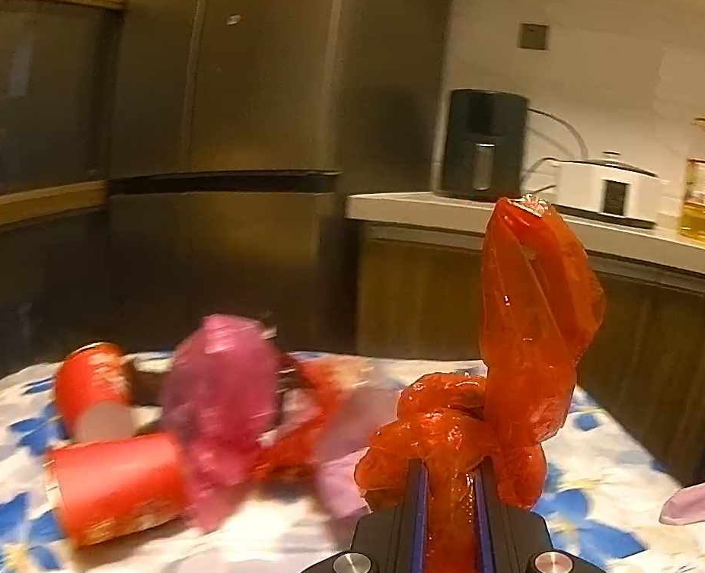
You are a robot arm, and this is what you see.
the surface at (119, 274)/the surface at (492, 348) closer to camera = surface at (492, 348)
depth of the surface at (109, 72) (millimetres) = 1168
the surface at (489, 211) depth from viewpoint (millimetres) = 863
viewer distance to the surface at (516, 384) (millimetres) = 103
